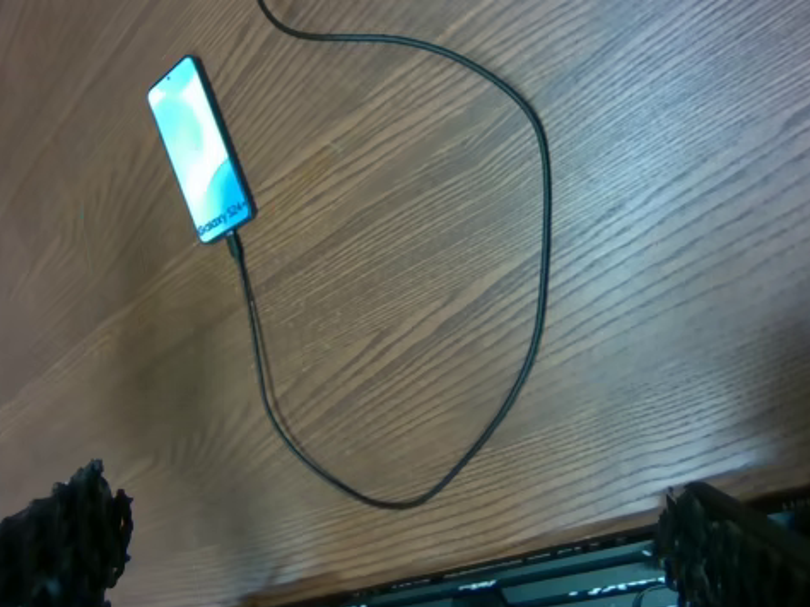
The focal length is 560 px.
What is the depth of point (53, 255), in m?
0.668
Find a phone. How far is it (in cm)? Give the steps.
Pixel: (181, 96)
Edge pixels: (170, 70), (230, 230)
Apparent span = sqrt((230 - 170)**2 + (230 - 70)**2) = 171 px
Physical span ~ 15.7 cm
Distance = focal length * physical span / apparent span = 560 * 15.7 / 171 = 51.4 cm
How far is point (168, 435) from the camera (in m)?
0.621
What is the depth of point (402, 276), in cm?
43.8
